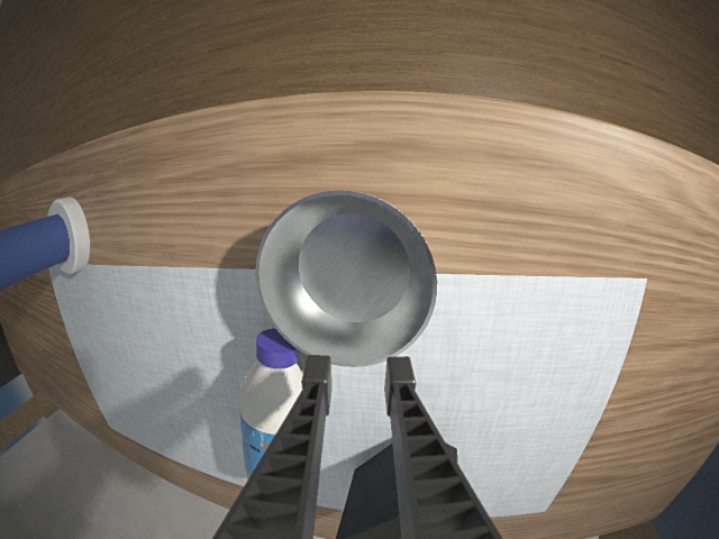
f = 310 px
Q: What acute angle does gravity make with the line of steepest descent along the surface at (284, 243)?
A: 28 deg.
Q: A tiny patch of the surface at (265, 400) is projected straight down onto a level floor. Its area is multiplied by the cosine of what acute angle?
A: 26 deg.
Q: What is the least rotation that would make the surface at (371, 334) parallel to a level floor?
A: 57 deg.
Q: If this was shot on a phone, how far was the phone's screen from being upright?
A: 70 deg.
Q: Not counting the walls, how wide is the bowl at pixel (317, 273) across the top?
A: 10.0 centimeters.
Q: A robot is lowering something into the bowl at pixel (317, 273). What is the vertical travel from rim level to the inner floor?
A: 3.1 centimeters.
